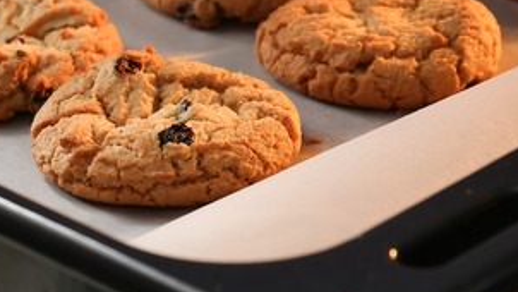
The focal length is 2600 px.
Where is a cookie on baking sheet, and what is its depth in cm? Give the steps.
Location: (162, 133)
Endpoints: (31, 133), (299, 129)
Size in pixels = sqrt((299 - 31)^2 + (133 - 129)^2) = 268 px
Physical size ≈ 8.4 cm
Depth = focal length * physical size / size in pixels = 2600 * 8.4 / 268 = 81.5 cm
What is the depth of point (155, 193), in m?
0.80
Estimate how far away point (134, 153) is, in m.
0.80
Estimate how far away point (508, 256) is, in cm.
68.4
